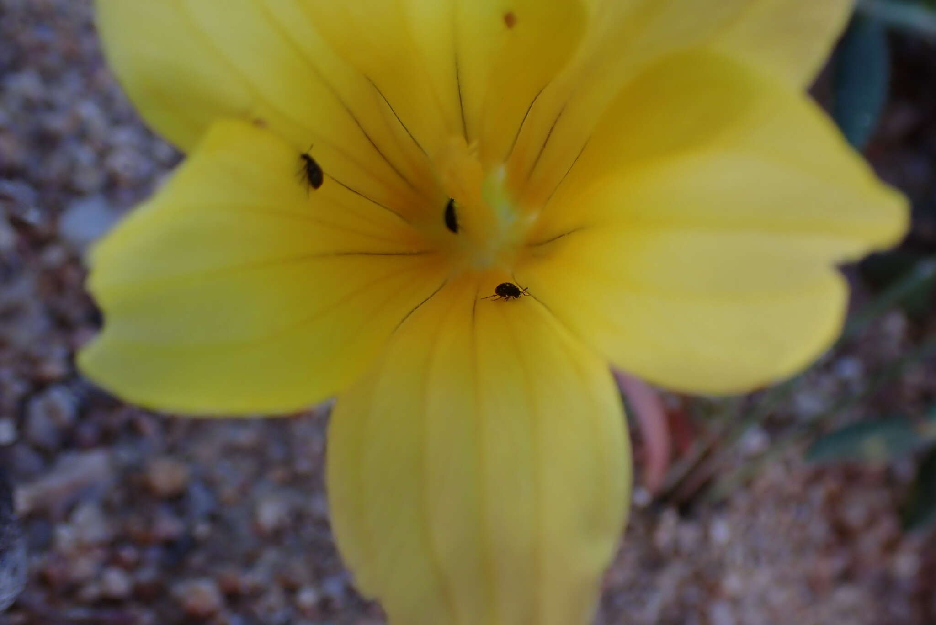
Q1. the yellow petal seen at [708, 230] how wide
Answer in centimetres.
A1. 1.7

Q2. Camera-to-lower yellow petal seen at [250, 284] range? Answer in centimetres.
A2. 6.9

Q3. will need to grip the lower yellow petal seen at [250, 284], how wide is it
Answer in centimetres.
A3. 1.8

